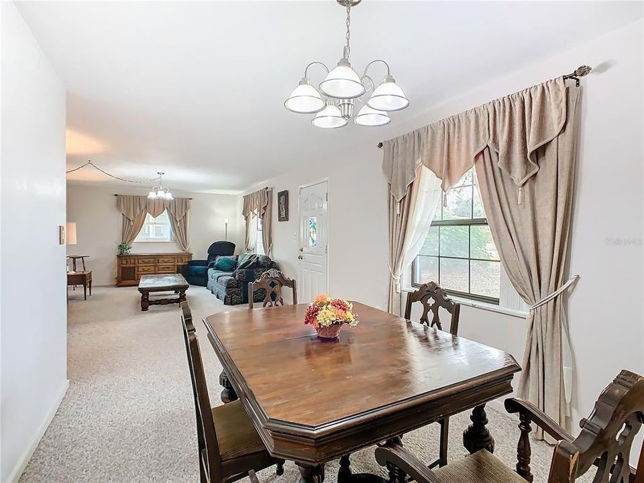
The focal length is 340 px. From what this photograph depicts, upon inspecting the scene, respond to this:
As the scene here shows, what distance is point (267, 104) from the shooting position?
2988 mm

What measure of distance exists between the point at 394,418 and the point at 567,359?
5.37ft

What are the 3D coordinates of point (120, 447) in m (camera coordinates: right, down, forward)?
(-1.20, 1.22, 2.03)

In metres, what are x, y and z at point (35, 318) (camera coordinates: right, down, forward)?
(-1.70, 0.46, 2.03)

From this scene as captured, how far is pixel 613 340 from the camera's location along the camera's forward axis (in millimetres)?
1923

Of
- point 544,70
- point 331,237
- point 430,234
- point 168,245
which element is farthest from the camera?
point 168,245

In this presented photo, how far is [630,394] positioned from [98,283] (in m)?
9.43

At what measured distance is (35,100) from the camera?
2.03 m

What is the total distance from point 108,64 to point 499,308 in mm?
3258

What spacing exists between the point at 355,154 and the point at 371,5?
2.58m

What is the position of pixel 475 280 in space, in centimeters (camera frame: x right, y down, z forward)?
(127, 32, 282)

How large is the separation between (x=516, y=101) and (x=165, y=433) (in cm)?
316

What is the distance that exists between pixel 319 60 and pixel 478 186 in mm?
1455

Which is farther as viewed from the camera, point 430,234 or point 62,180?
point 430,234

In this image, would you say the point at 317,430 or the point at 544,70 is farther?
the point at 544,70

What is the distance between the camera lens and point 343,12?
5.65ft

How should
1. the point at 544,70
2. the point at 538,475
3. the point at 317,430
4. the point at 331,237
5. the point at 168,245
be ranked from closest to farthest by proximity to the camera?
the point at 317,430
the point at 538,475
the point at 544,70
the point at 331,237
the point at 168,245

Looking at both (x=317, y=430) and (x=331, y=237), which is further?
(x=331, y=237)

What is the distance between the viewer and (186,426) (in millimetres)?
2256

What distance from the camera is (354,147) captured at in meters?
4.25

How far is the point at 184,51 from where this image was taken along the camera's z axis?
2.12 m

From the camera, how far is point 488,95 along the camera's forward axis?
256cm

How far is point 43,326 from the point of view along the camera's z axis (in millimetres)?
2168
